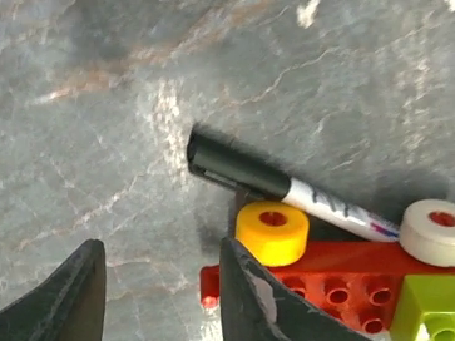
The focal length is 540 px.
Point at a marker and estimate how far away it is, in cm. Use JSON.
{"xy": [223, 164], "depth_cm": 20.1}
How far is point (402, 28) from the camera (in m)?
0.182
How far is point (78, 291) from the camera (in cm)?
10.5
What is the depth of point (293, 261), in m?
0.202
